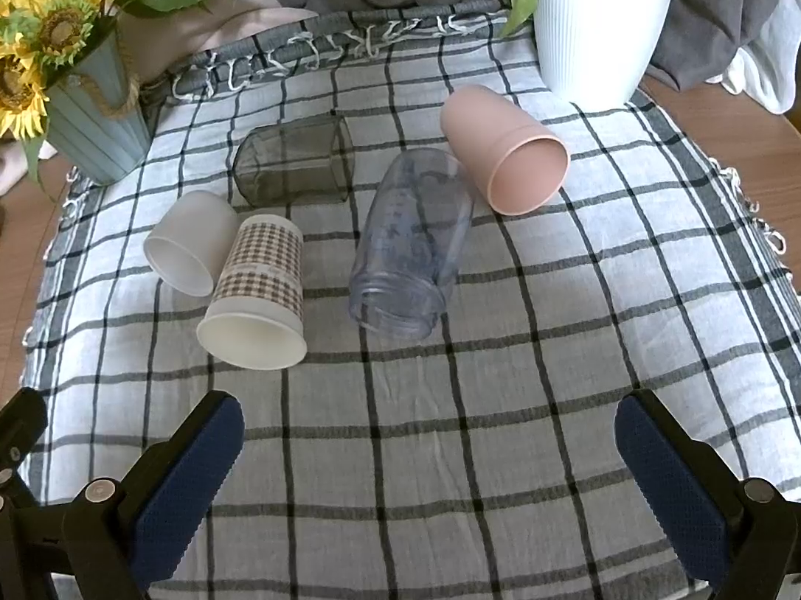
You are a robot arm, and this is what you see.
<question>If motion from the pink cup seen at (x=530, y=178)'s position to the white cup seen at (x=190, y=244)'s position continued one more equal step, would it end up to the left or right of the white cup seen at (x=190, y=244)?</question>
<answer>Left</answer>
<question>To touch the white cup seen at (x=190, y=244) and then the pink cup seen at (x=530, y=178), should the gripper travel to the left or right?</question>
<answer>Right</answer>
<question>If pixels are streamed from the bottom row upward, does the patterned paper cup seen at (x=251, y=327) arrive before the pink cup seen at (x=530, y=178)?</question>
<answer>Yes</answer>
